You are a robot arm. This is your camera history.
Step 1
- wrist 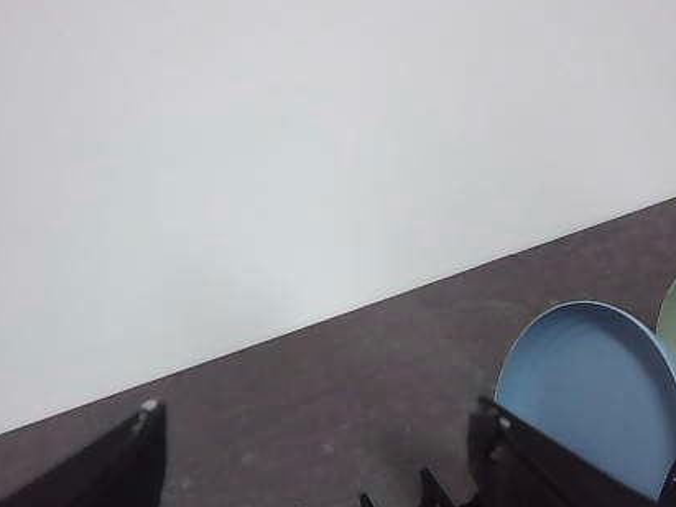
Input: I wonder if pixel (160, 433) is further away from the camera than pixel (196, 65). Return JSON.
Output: {"estimate": false}
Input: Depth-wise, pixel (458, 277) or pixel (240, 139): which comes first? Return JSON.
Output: {"estimate": "pixel (240, 139)"}
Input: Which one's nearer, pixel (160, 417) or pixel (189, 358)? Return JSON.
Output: {"estimate": "pixel (160, 417)"}
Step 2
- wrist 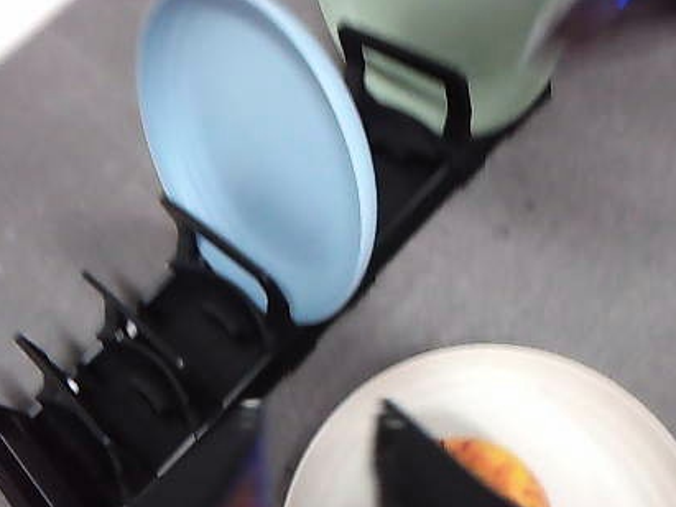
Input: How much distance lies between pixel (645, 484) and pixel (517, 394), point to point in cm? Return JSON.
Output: {"estimate_cm": 7.4}
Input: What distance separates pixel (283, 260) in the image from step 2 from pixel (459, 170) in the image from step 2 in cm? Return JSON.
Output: {"estimate_cm": 12.9}
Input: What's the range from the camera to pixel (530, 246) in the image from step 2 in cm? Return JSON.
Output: {"estimate_cm": 45.8}
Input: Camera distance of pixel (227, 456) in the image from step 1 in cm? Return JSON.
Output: {"estimate_cm": 74.9}
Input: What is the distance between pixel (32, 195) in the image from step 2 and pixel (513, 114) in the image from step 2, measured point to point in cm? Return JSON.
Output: {"estimate_cm": 39.4}
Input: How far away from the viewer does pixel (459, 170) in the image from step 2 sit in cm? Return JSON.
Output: {"estimate_cm": 48.1}
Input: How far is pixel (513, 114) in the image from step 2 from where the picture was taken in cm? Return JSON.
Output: {"estimate_cm": 48.0}
